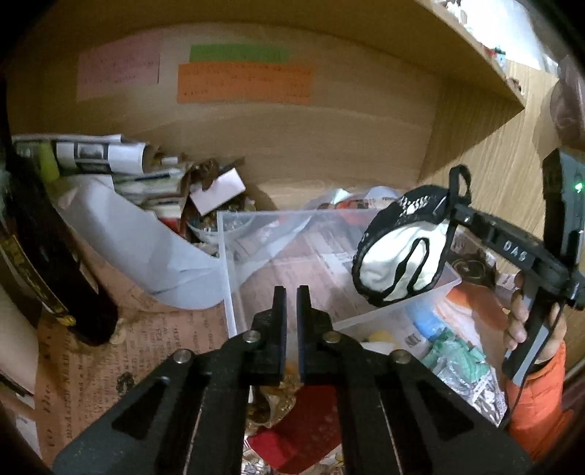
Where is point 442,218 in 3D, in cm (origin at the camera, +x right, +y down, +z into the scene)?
(13.5, -1.6, 17.0)

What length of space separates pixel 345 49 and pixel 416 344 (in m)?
0.440

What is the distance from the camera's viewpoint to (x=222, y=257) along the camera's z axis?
0.615 feet

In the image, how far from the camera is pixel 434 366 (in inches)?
6.69

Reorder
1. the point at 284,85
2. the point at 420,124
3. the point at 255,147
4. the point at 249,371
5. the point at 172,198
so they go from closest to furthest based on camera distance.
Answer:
the point at 249,371 < the point at 172,198 < the point at 284,85 < the point at 255,147 < the point at 420,124

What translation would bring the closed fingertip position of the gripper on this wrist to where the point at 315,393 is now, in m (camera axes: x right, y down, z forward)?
(0.021, 0.105, 0.034)

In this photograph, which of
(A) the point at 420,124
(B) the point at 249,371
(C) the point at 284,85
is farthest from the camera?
(A) the point at 420,124

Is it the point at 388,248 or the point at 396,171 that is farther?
the point at 396,171

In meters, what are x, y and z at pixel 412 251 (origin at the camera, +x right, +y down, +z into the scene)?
(0.118, 0.015, 0.199)

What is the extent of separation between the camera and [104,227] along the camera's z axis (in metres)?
0.171

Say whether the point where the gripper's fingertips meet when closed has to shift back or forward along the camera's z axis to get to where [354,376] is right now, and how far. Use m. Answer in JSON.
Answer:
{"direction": "back", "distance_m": 0.073}

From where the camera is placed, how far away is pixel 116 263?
0.602ft

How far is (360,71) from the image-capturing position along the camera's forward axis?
0.296m

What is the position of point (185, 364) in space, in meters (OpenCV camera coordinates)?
(-0.036, 0.043, 0.060)

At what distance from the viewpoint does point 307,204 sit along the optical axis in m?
0.400

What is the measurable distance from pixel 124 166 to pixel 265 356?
220mm

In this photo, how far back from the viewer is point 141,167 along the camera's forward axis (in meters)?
0.184

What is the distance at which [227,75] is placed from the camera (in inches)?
9.87

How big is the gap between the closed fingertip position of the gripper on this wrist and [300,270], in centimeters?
16.8

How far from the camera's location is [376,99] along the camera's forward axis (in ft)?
1.107

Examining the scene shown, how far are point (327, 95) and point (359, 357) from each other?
1.213ft

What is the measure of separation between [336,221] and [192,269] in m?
0.200

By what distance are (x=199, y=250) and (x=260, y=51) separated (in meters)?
0.297

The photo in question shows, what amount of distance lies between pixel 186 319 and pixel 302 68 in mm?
375

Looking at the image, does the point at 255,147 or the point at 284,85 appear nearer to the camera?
the point at 284,85

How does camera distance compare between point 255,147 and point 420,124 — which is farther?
point 420,124

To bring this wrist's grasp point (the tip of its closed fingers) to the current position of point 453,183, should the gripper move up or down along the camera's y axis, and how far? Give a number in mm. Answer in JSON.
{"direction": "up", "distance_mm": 82}
